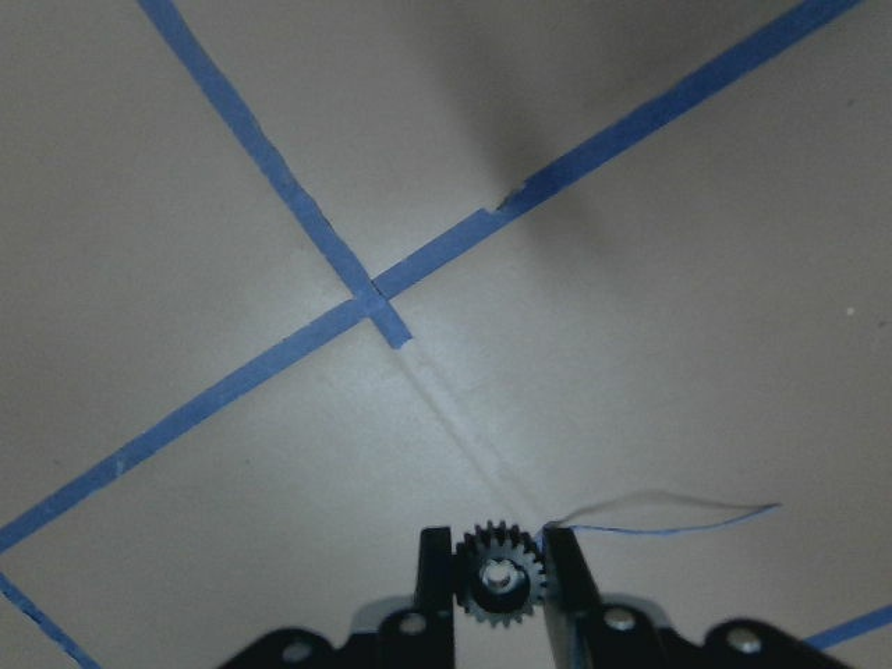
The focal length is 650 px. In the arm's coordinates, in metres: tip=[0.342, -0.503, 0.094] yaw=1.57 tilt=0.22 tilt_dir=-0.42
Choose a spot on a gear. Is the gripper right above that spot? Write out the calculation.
Gear: pixel (499, 570)
Spot straight below the gripper: (496, 567)
Offset right in the picture ≈ 0.001 m
Offset up in the picture ≈ 0.005 m
Picture right, in the arm's axes = (cos(yaw), sin(yaw)) = (cos(1.57), sin(1.57)) = (0.001, 1.000)
Picture up, in the arm's axes = (-sin(yaw), cos(yaw)) = (-1.000, 0.001)
Move = offset right × picture right + offset up × picture up = 0.001 × (0.001, 1.000) + 0.005 × (-1.000, 0.001) = (-0.005, 0.001) m
New position = tip + move = (0.342, -0.503) + (-0.005, 0.001) = (0.337, -0.502) m
Length of the move = √((-0.005)² + 0.001²) = 0.005 m
Lined up (within 0.02 m)? 0.005 < 0.02, so yes
